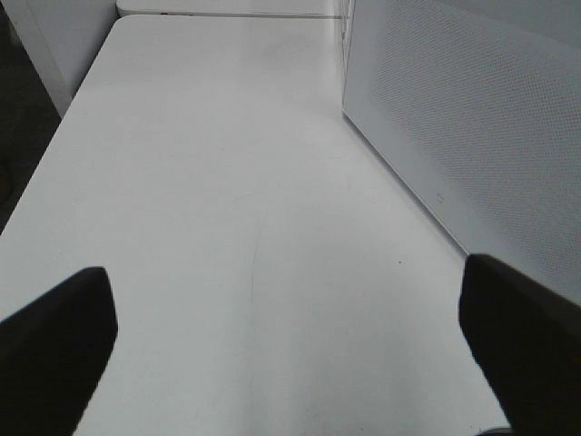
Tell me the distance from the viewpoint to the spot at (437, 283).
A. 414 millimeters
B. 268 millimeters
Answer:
A
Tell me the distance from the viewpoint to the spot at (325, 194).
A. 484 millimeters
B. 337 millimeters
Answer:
A
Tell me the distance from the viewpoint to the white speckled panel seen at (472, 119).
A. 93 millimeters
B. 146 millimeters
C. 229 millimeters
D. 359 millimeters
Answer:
D
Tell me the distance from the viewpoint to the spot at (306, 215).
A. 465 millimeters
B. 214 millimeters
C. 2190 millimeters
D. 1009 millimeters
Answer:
A
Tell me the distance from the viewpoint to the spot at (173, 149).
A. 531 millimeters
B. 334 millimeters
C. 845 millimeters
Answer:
A
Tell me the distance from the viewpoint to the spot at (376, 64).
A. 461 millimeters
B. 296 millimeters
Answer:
A
